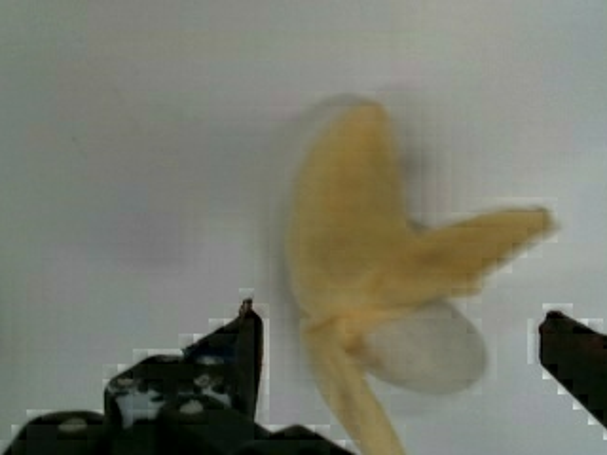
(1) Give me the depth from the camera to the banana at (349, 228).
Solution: 9 inches
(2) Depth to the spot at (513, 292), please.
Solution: 9 inches
